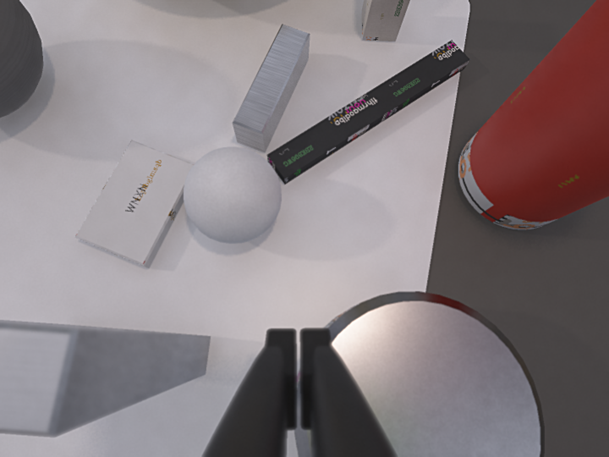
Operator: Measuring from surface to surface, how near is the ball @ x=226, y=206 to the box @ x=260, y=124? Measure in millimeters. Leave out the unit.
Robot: 11
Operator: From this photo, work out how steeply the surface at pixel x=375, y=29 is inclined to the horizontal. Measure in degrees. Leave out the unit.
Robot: 90
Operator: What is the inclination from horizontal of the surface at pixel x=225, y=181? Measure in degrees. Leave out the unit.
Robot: 7
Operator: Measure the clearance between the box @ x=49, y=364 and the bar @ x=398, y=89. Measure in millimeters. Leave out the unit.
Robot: 75
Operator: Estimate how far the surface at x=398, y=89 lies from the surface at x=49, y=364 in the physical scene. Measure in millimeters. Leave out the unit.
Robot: 183
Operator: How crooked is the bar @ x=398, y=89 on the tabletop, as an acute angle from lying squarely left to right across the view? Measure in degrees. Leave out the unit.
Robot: 36
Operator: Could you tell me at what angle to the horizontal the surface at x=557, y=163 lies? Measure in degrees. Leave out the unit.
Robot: 90
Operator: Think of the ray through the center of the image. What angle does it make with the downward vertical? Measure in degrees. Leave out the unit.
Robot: 16
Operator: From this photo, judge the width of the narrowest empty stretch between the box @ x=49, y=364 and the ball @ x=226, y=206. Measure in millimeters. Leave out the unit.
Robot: 37
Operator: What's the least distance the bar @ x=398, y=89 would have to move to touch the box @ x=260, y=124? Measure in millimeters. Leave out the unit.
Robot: 4
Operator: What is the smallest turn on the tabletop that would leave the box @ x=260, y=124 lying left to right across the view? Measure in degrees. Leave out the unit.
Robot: 69
